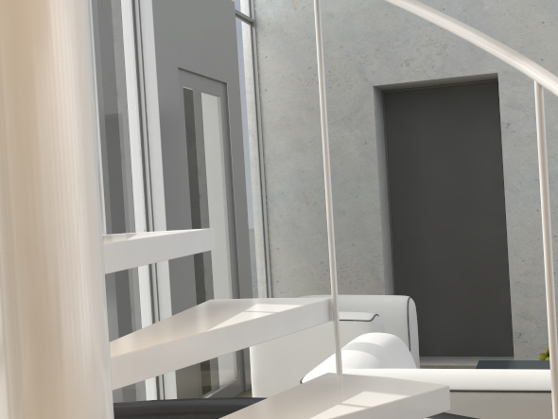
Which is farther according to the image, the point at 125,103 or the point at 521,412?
the point at 125,103

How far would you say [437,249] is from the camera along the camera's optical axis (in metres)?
6.55

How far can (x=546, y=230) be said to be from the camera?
1.69 meters

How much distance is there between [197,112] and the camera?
17.2ft

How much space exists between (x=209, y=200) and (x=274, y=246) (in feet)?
4.39

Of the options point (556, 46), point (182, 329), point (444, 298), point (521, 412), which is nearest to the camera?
point (182, 329)

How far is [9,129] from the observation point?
4.15 feet

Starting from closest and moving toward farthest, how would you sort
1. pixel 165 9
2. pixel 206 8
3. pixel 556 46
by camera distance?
pixel 165 9
pixel 206 8
pixel 556 46

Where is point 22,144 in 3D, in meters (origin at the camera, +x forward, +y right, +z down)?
(1.27, -0.39, -0.10)

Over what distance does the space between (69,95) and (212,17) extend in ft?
14.2

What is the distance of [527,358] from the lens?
6027mm

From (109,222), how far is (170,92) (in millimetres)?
1083

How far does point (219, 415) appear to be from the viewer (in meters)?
2.39

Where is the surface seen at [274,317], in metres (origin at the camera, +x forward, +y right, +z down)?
(1.97, -0.01, 0.25)

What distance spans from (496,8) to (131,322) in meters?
3.48

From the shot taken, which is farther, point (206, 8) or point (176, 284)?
point (206, 8)

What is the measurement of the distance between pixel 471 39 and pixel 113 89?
9.38 feet

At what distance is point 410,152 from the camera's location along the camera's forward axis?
659 cm

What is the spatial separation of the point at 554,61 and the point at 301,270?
2.39m

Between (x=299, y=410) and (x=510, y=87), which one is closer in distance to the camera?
(x=299, y=410)

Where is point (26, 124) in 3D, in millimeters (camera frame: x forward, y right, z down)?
(1266, -385, -130)

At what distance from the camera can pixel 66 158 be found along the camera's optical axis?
1293 mm

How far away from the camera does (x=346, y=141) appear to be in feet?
20.9
